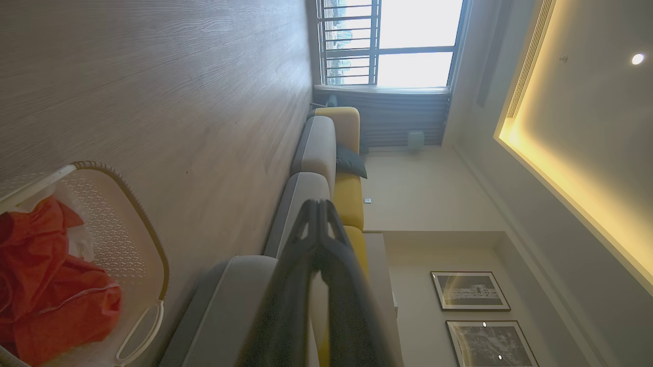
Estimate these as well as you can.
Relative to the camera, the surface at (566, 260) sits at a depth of 2.32 meters.
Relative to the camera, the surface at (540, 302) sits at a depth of 2.27 meters.
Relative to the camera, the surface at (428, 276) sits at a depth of 2.62 meters.
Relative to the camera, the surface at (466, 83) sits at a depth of 3.62 meters.
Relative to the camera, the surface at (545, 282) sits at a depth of 2.24 meters.
